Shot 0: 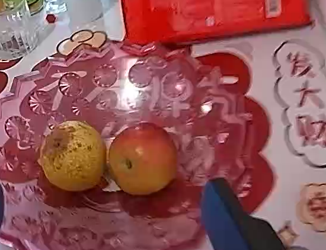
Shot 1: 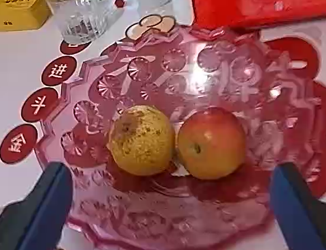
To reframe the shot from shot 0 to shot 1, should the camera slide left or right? Left
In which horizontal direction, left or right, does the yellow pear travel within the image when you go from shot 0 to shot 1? Right
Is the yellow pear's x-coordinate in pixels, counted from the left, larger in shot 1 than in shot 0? Yes
